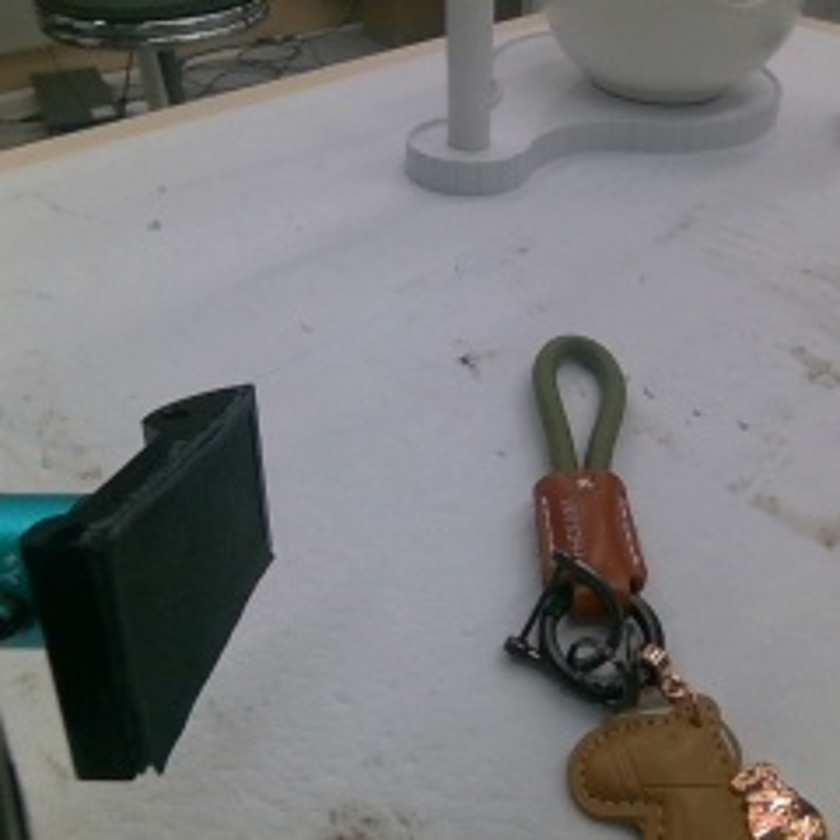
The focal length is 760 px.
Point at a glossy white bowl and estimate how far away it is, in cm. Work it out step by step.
Location: (663, 50)
Edges: (565, 52), (775, 52)
Span in the image = 775 - 565 = 210 px
True span ≈ 10.4 cm
Depth = focal length * true span / span in the image = 760 * 10.4 / 210 = 37.6 cm
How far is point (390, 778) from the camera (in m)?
0.15
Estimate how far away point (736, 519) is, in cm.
20.2
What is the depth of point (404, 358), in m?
0.25
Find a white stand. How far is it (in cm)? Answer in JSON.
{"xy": [470, 159], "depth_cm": 33.7}
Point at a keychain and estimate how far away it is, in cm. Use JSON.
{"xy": [656, 778], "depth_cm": 14.4}
